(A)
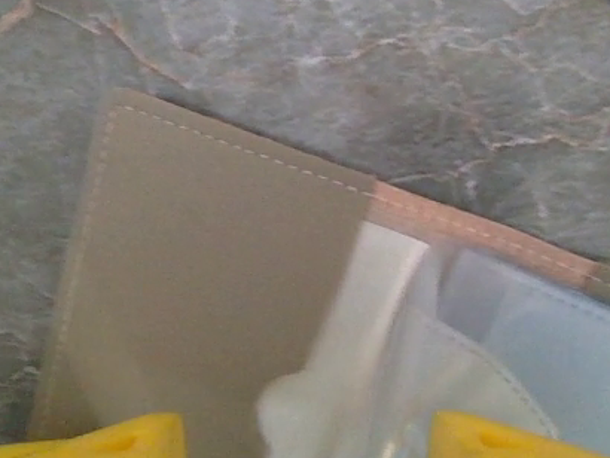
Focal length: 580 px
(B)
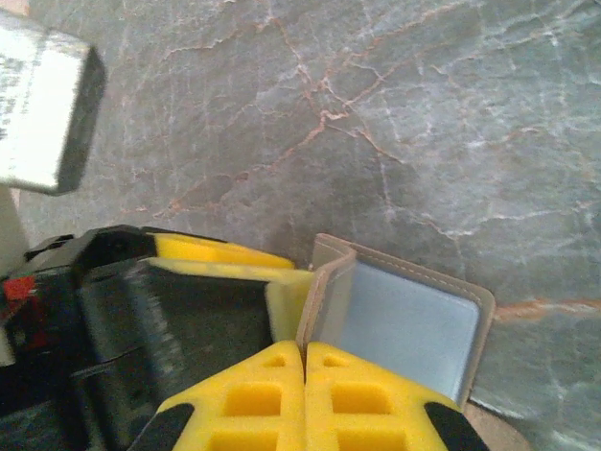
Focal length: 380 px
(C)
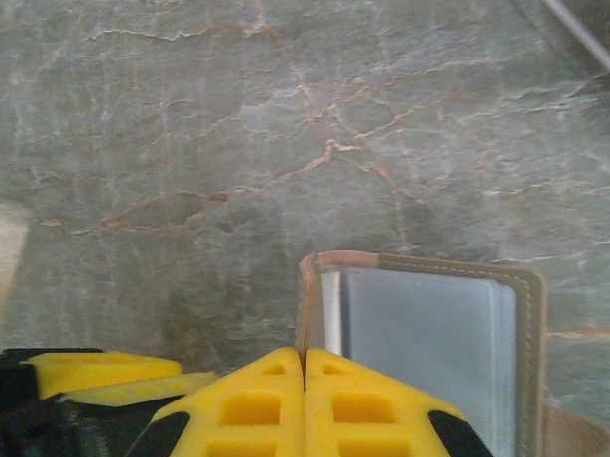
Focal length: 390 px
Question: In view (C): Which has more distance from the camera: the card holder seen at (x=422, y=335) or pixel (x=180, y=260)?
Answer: pixel (x=180, y=260)

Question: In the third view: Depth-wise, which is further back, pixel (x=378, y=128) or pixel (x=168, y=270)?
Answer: pixel (x=168, y=270)

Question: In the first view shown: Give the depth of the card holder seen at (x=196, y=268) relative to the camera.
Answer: 129 millimetres

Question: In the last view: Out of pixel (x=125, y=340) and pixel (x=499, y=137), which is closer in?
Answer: pixel (x=499, y=137)

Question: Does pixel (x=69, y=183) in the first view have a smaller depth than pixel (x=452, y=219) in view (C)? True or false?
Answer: true

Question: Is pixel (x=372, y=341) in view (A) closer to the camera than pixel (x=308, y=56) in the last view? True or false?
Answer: true

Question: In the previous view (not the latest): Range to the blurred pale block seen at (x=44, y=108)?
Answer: 94 millimetres

